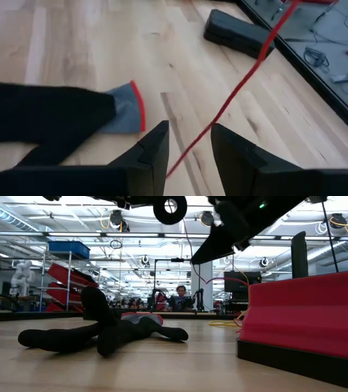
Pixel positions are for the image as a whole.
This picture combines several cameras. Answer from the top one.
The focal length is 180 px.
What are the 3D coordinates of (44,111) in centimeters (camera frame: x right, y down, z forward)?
(-15.4, 1.5, 20.5)

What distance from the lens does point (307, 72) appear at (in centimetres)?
40.6

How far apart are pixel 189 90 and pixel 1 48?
0.938 feet

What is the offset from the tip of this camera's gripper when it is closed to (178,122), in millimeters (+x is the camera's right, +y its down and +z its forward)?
(-5, 15, 146)

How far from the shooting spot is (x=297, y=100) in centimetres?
35.7

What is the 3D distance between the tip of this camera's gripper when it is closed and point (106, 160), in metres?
0.14

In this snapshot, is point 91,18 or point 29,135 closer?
point 29,135

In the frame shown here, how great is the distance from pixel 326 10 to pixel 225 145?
416.6cm

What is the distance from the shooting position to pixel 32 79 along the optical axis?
23.7cm

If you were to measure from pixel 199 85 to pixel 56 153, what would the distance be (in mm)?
225

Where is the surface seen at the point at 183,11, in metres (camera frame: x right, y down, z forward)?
(0.024, -0.225, 0.453)

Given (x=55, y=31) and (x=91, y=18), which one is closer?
(x=55, y=31)

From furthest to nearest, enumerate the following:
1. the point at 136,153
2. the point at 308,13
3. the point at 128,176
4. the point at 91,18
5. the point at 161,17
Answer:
the point at 308,13
the point at 161,17
the point at 91,18
the point at 136,153
the point at 128,176

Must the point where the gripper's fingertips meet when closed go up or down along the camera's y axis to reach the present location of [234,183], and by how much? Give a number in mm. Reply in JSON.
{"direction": "down", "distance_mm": 17}

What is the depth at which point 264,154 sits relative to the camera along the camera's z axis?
6.7 centimetres

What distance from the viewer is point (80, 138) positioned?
19.8 cm

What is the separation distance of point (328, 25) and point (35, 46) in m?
4.16

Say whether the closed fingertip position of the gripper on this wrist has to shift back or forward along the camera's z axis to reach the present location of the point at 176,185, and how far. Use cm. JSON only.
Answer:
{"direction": "forward", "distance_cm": 9.6}

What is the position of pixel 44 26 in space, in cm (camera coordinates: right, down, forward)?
(-22.5, -12.5, 30.0)

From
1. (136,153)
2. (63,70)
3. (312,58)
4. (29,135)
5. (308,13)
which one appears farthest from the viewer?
(308,13)

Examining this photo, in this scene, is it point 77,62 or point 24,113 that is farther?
point 77,62

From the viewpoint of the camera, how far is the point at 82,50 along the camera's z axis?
29.0 centimetres

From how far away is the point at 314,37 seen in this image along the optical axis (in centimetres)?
258.1

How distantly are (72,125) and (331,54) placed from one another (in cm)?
318.1

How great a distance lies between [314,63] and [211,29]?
2.34 metres

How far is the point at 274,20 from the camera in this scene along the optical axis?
252.6cm

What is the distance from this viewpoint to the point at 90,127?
20.4cm
